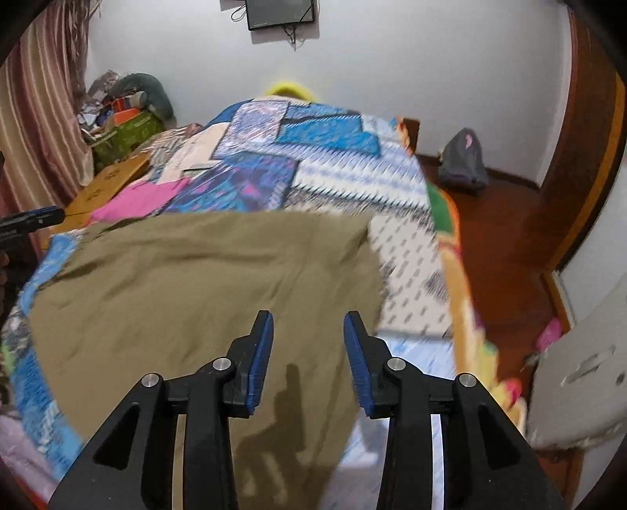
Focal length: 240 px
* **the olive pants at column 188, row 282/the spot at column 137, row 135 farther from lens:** the spot at column 137, row 135
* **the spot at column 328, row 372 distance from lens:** 18.0 cm
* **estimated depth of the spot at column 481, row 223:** 108.9 cm
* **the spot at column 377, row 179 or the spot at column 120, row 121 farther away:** the spot at column 120, row 121
